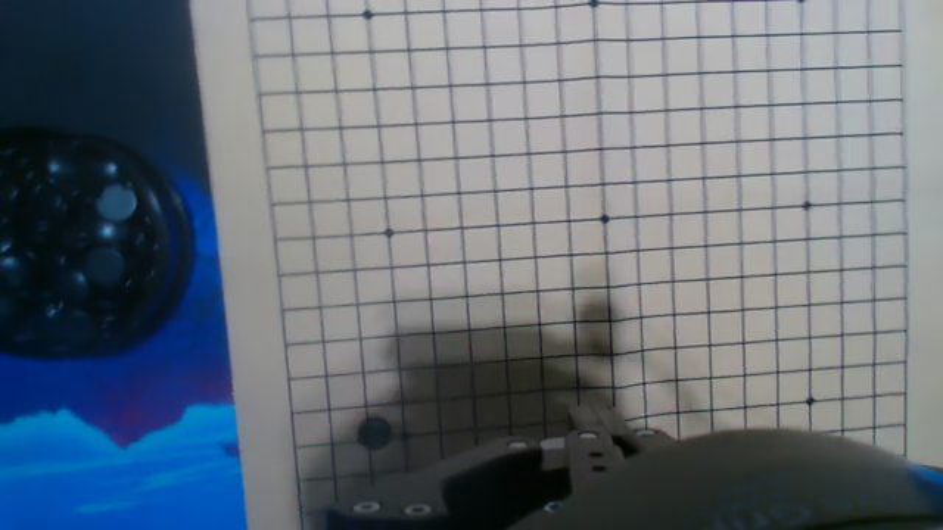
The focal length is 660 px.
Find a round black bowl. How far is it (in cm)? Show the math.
Pixel: (96, 228)
Opposite edges: (97, 139), (97, 355)
Size in the image = 355 - 139 = 216 px
True size ≈ 12.1 cm
Distance = focal length × true size / size in the image = 660 × 12.1 / 216 = 37.0 cm
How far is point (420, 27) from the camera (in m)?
0.42
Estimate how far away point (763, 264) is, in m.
0.46
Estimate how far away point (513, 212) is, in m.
0.43
